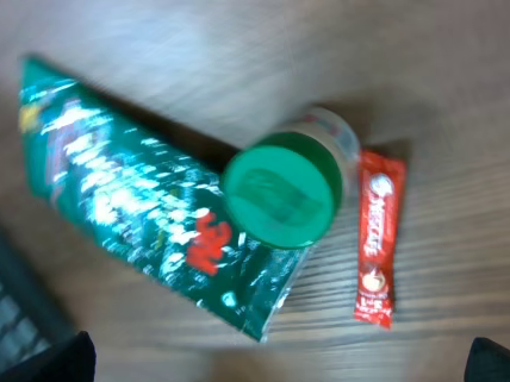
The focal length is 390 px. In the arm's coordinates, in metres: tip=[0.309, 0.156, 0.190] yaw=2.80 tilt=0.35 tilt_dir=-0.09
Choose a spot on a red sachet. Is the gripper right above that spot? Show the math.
Red sachet: at (383, 170)
Spot straight below the gripper: (382, 126)
Gap right in the picture ≈ 0.006 m
Gap up in the picture ≈ -0.028 m
Picture right, in the arm's axes = (cos(yaw), sin(yaw)) = (cos(2.80), sin(2.80)) = (-0.942, 0.335)
Picture up, in the arm's axes = (-sin(yaw), cos(yaw)) = (-0.335, -0.942)
Move = gap right × picture right + gap up × picture up = 0.006 × (-0.942, 0.335) + (-0.028) × (-0.335, -0.942) = (0.004, 0.028) m
Goal = tip + move = (0.309, 0.156) + (0.004, 0.028) = (0.313, 0.184) m
Length of the move = √(0.004² + 0.028²) = 0.028 m
Lined up (within 0.02 m)? 0.028 ≥ 0.02, so no
